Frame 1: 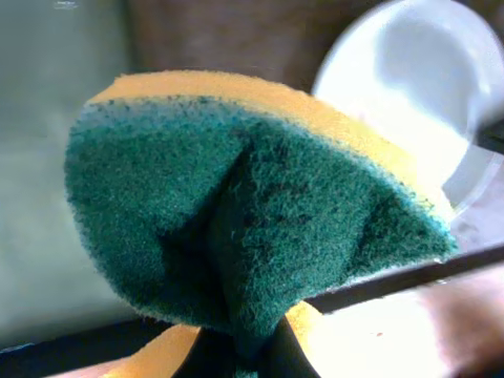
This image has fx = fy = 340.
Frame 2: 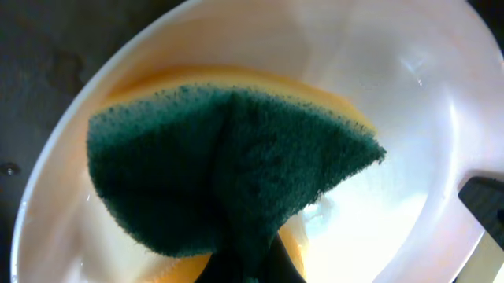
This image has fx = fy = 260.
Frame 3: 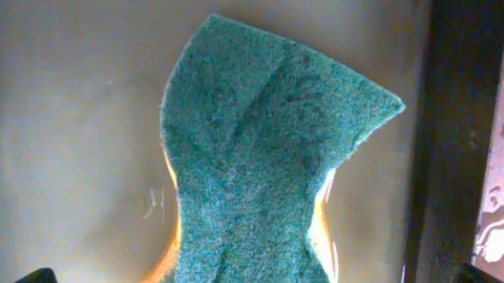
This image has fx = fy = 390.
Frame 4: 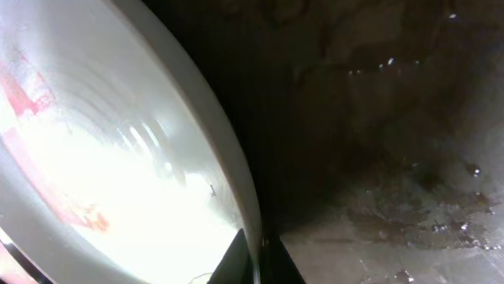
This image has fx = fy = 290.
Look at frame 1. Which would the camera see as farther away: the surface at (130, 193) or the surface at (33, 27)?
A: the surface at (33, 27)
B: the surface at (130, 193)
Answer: A: the surface at (33, 27)
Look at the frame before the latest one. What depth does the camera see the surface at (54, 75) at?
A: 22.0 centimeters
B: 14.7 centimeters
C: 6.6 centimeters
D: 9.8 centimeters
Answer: B: 14.7 centimeters
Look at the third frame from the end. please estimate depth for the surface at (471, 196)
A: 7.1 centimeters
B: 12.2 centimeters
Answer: B: 12.2 centimeters
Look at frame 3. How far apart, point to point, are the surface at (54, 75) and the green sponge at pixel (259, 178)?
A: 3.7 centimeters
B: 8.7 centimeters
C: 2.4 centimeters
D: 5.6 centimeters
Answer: B: 8.7 centimeters
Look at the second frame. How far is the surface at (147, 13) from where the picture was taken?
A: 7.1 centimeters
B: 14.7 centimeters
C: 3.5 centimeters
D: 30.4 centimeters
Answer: A: 7.1 centimeters
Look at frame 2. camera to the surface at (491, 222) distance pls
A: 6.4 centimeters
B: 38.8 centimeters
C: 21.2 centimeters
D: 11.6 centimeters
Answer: D: 11.6 centimeters
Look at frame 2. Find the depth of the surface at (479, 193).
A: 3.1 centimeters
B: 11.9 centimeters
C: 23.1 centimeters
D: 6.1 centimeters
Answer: B: 11.9 centimeters
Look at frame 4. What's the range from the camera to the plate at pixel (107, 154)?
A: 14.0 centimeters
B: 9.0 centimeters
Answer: A: 14.0 centimeters
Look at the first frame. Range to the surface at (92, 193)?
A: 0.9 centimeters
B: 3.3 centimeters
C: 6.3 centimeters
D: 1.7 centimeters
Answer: C: 6.3 centimeters
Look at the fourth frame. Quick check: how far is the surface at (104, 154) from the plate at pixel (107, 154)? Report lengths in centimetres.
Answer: 0.2 centimeters
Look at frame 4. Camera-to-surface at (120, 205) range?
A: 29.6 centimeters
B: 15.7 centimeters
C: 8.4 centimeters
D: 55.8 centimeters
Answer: B: 15.7 centimeters
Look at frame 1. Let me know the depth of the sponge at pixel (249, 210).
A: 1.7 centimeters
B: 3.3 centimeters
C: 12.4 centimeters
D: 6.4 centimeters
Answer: D: 6.4 centimeters
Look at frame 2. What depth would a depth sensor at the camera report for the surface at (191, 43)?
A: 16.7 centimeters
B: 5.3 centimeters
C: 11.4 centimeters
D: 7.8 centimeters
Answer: D: 7.8 centimeters
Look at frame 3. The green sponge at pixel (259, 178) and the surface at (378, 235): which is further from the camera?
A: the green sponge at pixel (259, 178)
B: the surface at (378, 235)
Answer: B: the surface at (378, 235)
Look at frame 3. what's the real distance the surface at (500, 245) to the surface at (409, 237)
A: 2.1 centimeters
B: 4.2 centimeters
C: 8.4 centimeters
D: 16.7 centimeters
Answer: B: 4.2 centimeters
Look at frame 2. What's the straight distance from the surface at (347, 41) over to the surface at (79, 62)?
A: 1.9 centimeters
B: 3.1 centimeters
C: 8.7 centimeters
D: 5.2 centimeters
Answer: C: 8.7 centimeters
